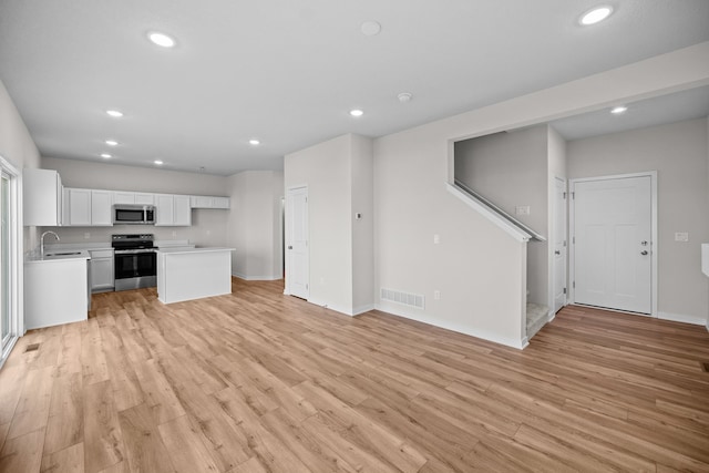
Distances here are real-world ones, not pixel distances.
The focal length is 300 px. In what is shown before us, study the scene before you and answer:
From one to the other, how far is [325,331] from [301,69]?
292 centimetres

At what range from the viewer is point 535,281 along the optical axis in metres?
4.39

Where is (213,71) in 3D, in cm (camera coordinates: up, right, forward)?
(148, -127, 273)

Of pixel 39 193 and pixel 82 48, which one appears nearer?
pixel 82 48

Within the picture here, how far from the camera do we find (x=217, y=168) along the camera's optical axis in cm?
739

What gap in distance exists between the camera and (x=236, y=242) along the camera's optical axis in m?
8.11

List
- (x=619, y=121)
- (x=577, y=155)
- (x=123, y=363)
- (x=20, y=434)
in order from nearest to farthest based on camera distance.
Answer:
1. (x=20, y=434)
2. (x=123, y=363)
3. (x=619, y=121)
4. (x=577, y=155)

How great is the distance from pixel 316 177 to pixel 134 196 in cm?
447

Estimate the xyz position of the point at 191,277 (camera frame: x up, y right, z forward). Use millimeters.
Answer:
(-736, -2935, 5469)

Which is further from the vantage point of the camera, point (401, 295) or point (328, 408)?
point (401, 295)

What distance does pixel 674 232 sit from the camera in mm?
4141

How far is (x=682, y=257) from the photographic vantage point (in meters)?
4.09

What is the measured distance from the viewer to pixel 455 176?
16.8 ft

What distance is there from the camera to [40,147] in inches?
208

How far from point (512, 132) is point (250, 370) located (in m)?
4.58

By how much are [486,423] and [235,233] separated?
7.44m

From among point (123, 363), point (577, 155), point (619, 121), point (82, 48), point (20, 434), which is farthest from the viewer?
point (577, 155)

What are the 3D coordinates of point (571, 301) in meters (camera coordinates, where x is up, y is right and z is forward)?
(-1.08, 3.58, 5.03)

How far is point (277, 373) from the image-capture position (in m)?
2.76

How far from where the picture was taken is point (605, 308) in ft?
15.5

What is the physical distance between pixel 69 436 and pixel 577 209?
21.1ft

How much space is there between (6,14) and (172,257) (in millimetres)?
3886

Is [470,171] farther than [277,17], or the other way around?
[470,171]
